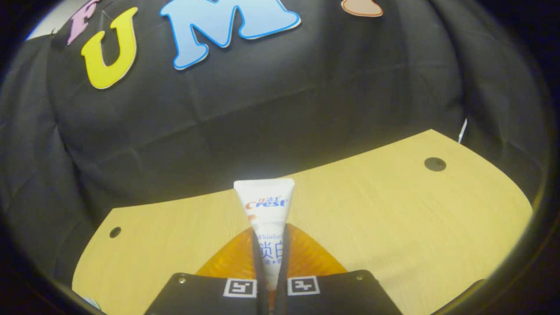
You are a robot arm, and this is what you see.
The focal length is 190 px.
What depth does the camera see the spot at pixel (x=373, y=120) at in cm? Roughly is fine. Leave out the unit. 49
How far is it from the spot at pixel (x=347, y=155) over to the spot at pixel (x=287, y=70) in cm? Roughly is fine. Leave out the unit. 32
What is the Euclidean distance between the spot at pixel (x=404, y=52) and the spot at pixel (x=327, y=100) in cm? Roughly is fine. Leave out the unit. 34
